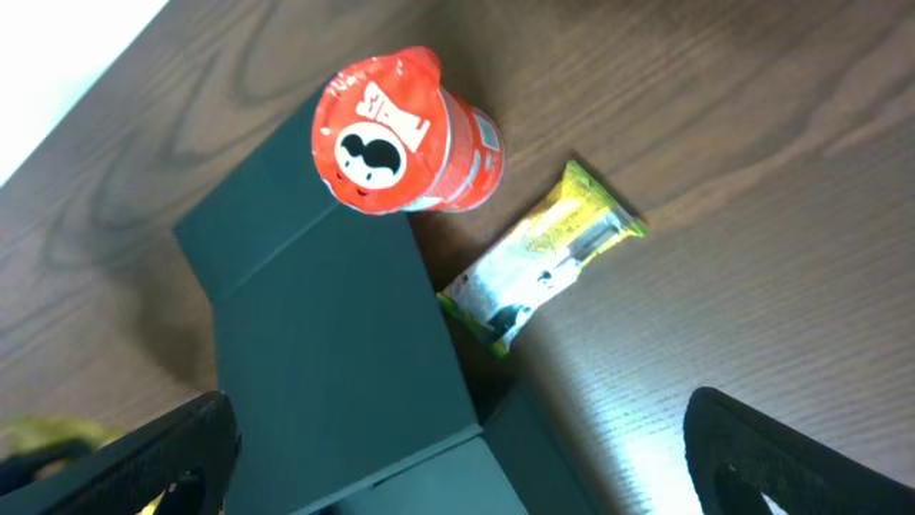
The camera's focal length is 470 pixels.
Input: If you tore the picture into two strips with a vertical tear separating the yellow-green snack packet near (579,222) from the lid near (379,126), which strip would the lid near (379,126) be on, the right or left strip?
[A] left [B] right
Output: [A] left
Input: If the yellow-green snack packet near (579,222) is the target, is a rightward correction in the camera view the wrong move?
[A] no [B] yes
Output: [A] no
